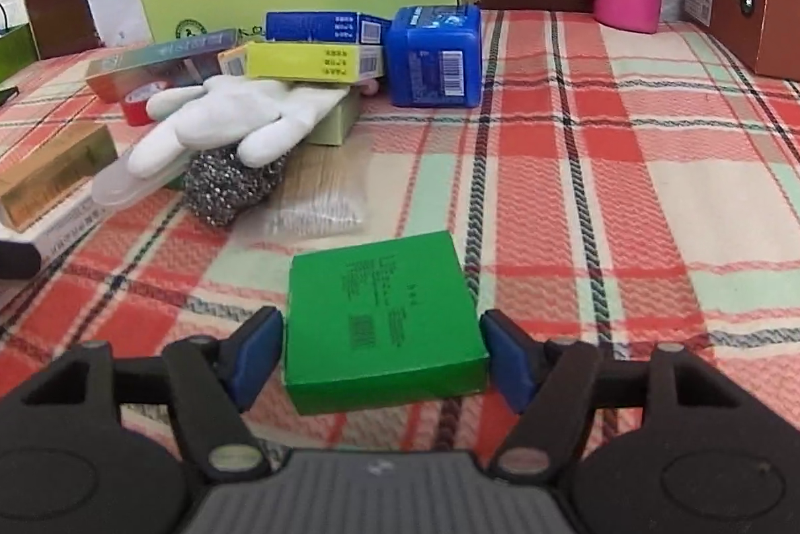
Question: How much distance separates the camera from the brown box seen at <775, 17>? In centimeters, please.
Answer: About 26 centimeters from the camera.

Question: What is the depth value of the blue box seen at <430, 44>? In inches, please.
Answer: Approximately 11 inches.

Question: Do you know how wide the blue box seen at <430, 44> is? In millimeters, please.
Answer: Best guess: 58 millimeters.

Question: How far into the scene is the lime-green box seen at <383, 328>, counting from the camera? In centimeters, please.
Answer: It's 13 centimeters away.

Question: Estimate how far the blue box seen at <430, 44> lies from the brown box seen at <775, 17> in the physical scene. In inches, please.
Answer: They're about 11 inches apart.

